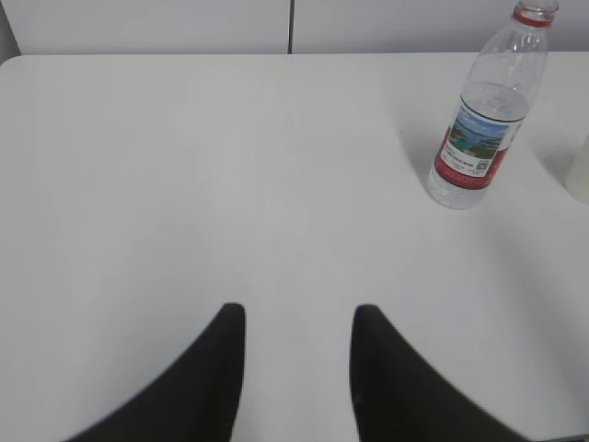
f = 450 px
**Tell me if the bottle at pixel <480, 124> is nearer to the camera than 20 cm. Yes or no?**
No

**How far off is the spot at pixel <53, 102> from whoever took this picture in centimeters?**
58.2

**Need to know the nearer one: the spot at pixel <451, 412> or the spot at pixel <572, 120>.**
spot at pixel <451, 412>

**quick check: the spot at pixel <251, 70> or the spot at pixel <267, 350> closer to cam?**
spot at pixel <267, 350>

